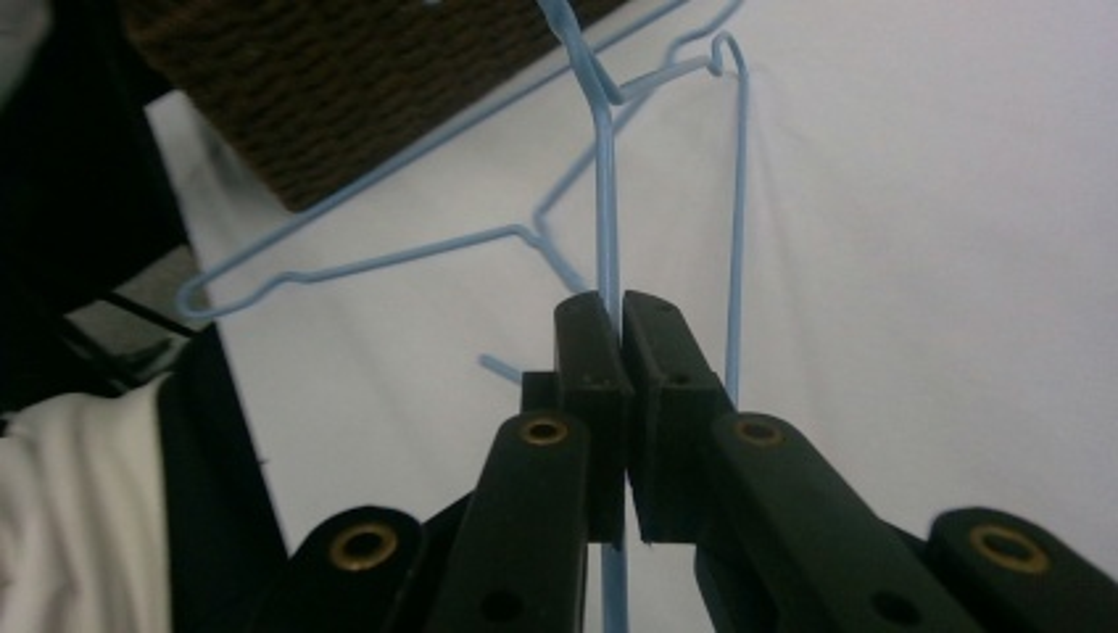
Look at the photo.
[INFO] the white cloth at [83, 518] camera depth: 11.8 in
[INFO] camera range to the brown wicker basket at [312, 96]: 12.2 in
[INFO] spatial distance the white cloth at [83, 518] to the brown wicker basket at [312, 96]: 10.0 in
